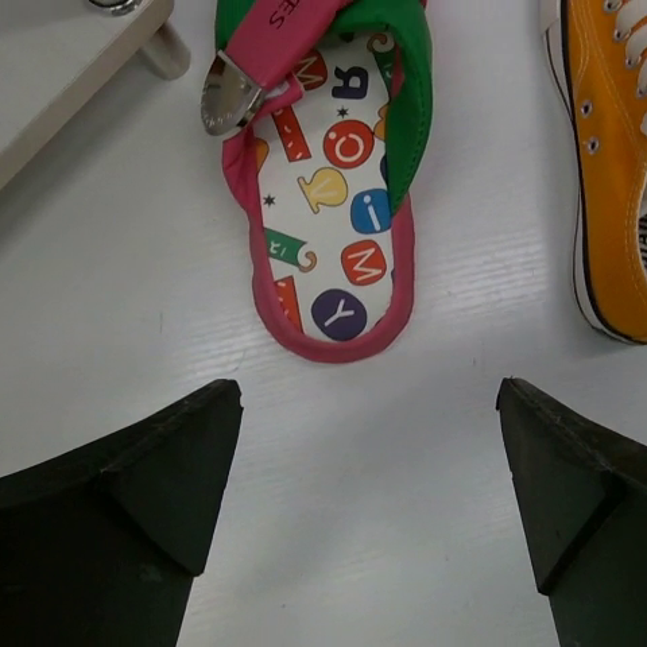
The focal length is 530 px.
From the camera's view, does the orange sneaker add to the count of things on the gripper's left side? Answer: No
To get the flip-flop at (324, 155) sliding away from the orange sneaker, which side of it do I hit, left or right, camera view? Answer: Right
